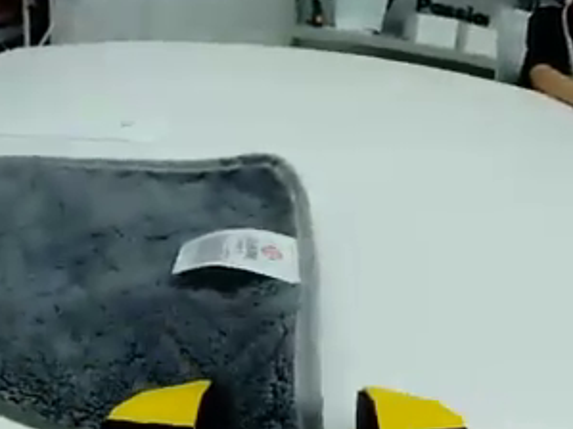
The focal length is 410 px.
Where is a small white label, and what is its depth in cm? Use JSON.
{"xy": [257, 251], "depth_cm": 16.6}
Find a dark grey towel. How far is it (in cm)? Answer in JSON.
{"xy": [10, 276], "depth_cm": 15.0}
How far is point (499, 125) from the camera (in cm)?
46.1
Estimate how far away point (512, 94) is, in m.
0.687
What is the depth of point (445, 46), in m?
1.828
